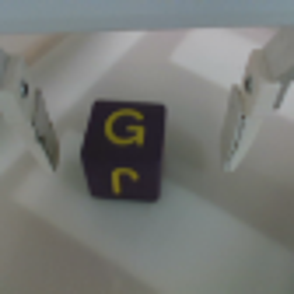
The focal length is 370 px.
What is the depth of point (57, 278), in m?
0.17
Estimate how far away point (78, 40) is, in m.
0.25
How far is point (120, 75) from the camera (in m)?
0.23
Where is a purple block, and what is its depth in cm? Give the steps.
Position in the image: (124, 148)
Opposite edges: (122, 103), (122, 197)
Size in pixels = 197 - 103 = 94 px
Physical size ≈ 4.5 cm
Distance = focal length · physical size / size in pixels = 370 · 4.5 / 94 = 17.7 cm
